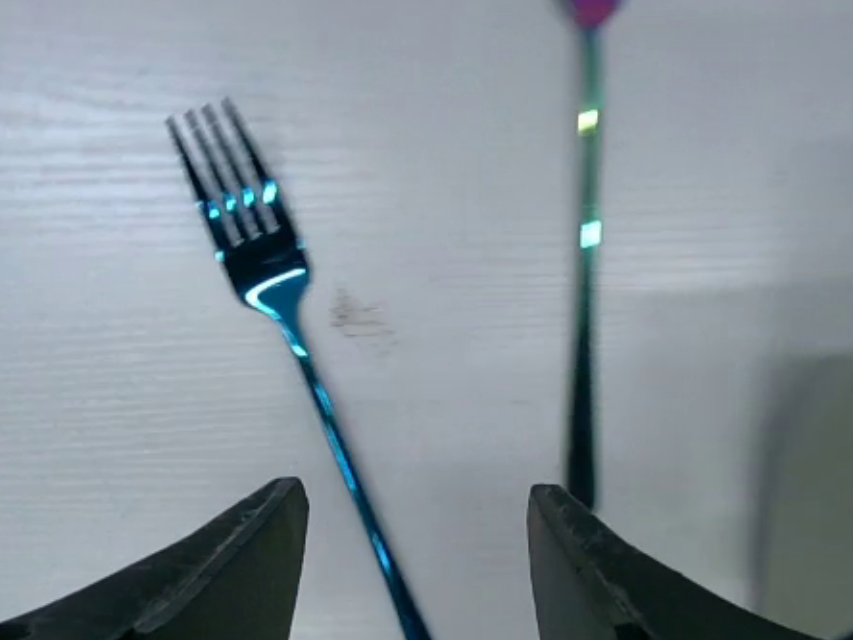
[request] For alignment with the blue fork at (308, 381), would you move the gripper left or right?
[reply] The answer is left.
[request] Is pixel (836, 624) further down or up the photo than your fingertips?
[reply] In the photo, pixel (836, 624) appears further down.
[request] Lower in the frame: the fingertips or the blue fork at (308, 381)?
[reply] In the frame, the fingertips appear lower than the blue fork at (308, 381).
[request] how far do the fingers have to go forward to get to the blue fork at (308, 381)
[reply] About 2.8 inches along the axis.
